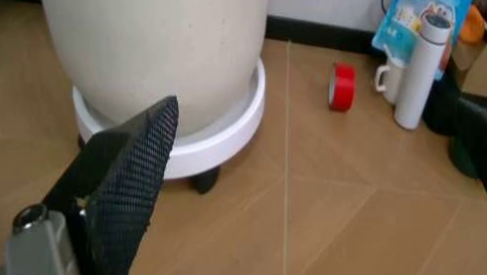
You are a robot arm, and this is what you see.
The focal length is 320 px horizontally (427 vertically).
Q: how wide is the red tape roll, more than 10cm?
1: No
2: Yes
A: 1
Q: Guess how far the white bottle is from the lens.
1: 41.7cm
2: 148.0cm
3: 22.1cm
4: 78.6cm
A: 4
Q: How far does the red tape roll sit from the white bottle?
1: 12.8cm
2: 27.1cm
3: 18.6cm
4: 39.6cm
A: 3
Q: What is the distance between the camera and the red tape roll?
1: 26.2cm
2: 81.8cm
3: 144.6cm
4: 46.3cm
A: 2
